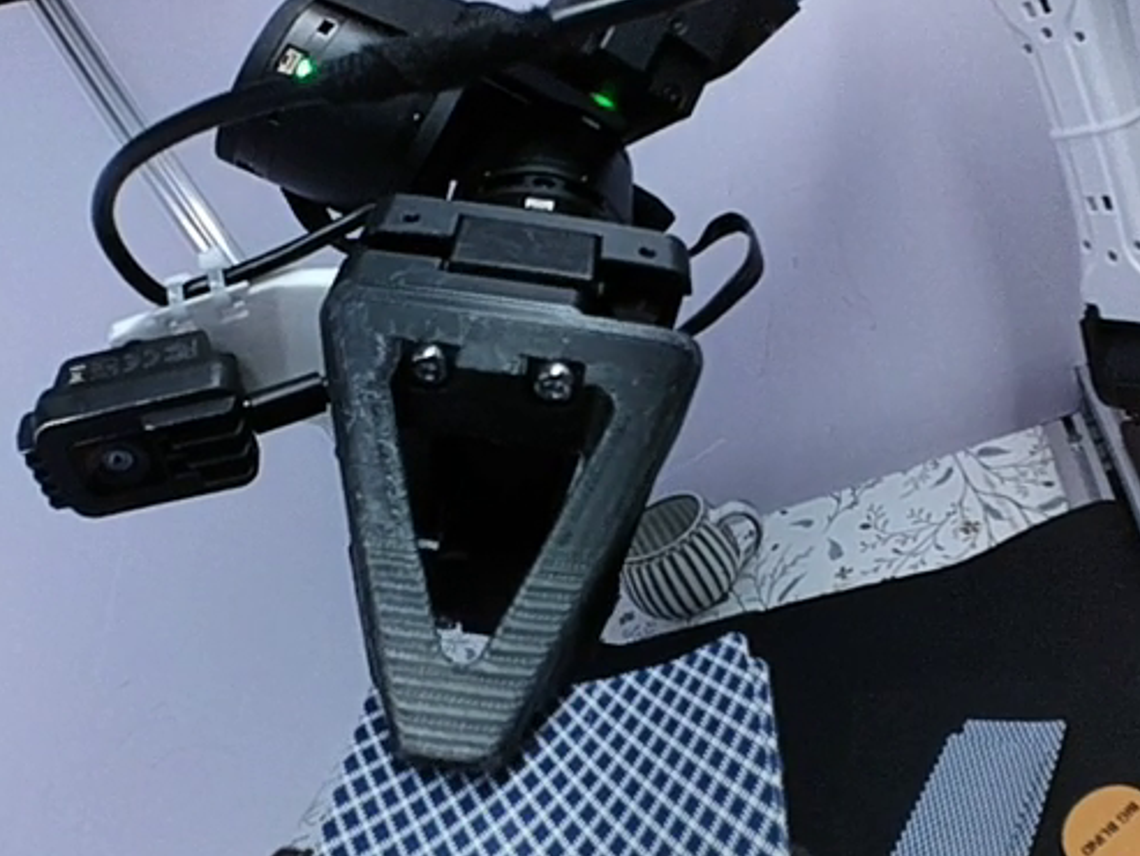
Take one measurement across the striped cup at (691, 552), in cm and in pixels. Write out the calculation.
Physical span ≈ 9.8 cm
Edges: (670, 619), (707, 507)
Span in pixels = √((707 - 670)² + (619 - 507)²) = 118 px
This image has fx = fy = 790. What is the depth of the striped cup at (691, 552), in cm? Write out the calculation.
Depth = focal length × physical span / span in pixels = 790 × 9.8 / 118 = 65.6 cm
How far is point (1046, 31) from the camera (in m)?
0.283
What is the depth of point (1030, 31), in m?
0.290
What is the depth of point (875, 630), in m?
0.492
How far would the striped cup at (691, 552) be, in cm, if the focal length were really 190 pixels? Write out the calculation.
Depth = focal length × physical span / span in pixels = 190 × 9.8 / 118 = 15.8 cm
